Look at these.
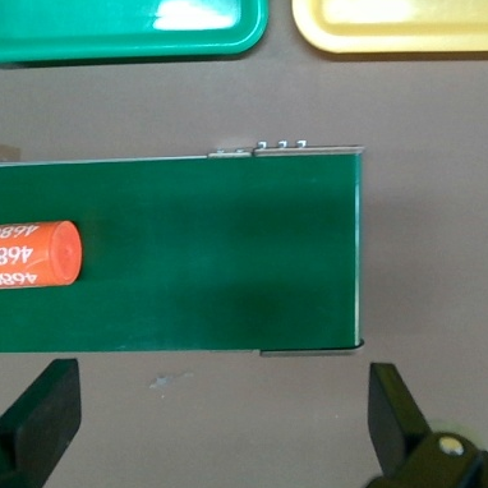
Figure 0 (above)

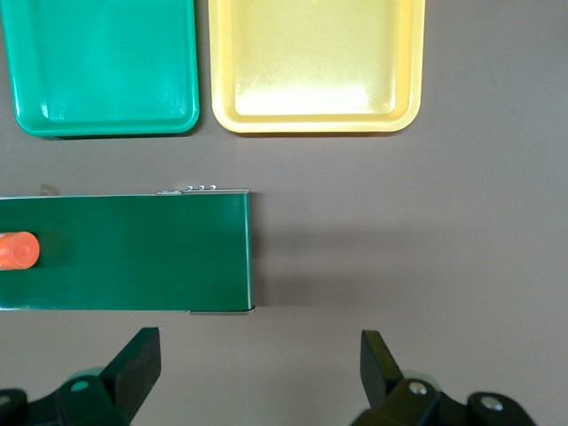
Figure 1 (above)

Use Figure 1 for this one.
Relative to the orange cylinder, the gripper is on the right.
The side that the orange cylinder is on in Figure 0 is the left.
